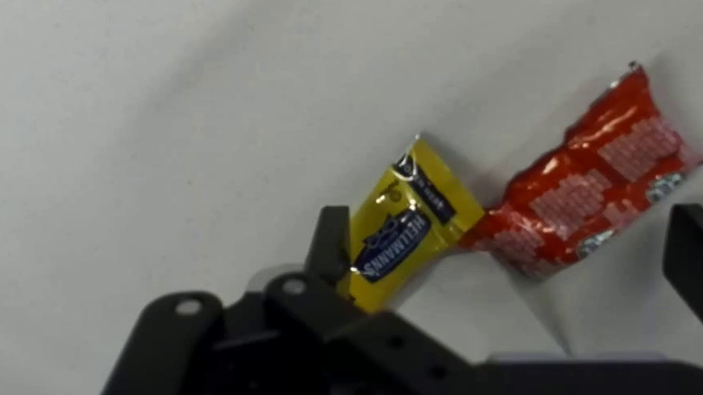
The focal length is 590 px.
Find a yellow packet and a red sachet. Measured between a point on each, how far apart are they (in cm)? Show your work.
Yellow packet: pixel (413, 218), depth ≈ 16.3 cm
Red sachet: pixel (621, 162), depth ≈ 15.1 cm
Gap in the image plane ≈ 5.5 cm
Depth gap = 16.3 − 15.1 = 1.2 cm
Straight-line distance = √(gap in the image plane² + depth gap²) = √(5.5² + 1.2²) = 5.6 cm
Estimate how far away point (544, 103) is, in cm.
15.8
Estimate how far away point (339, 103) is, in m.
0.162
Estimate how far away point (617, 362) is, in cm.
9.6
